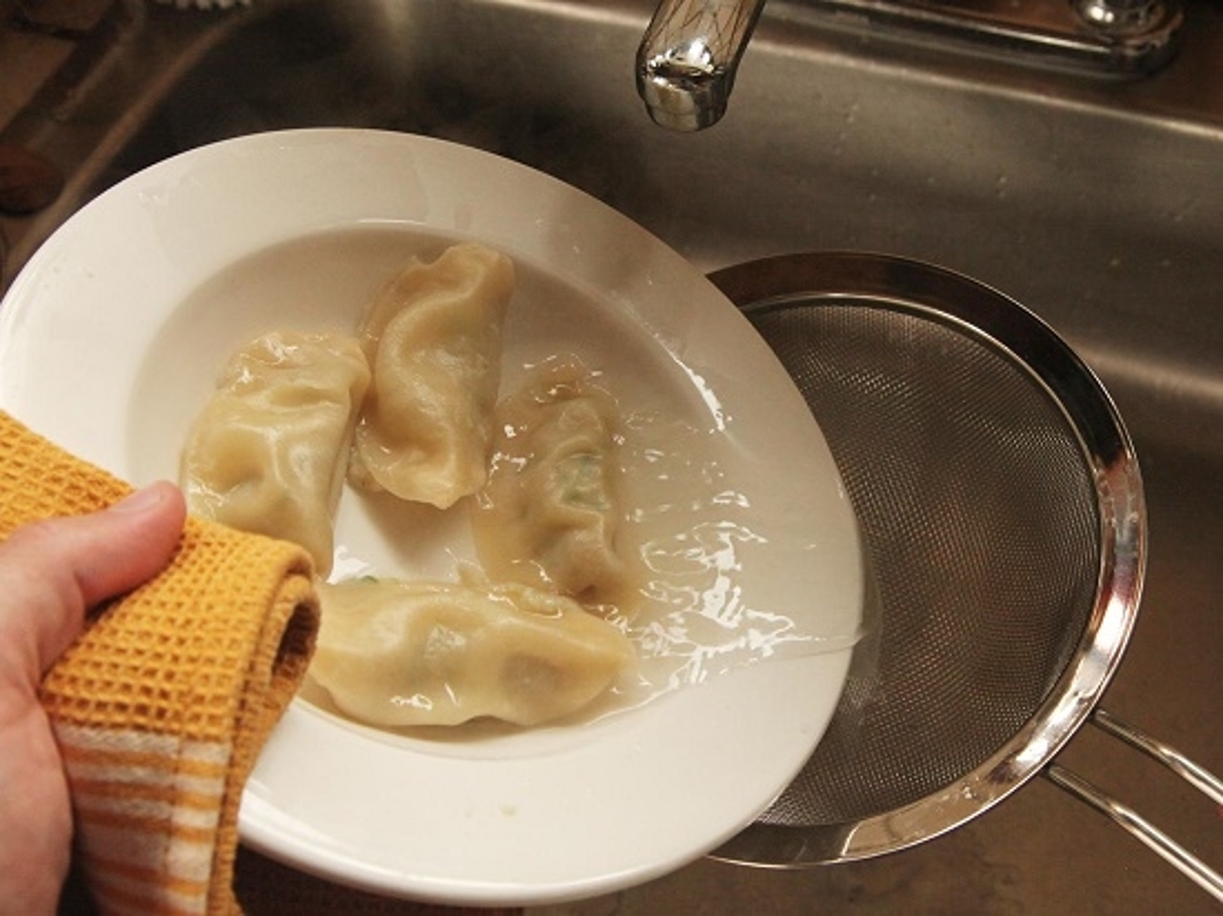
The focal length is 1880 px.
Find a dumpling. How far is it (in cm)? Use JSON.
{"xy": [461, 652], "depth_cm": 48.1}
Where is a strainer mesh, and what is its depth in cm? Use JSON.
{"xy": [937, 545], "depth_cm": 59.7}
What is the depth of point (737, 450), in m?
0.522
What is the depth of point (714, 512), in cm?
52.0
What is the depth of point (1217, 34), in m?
0.630
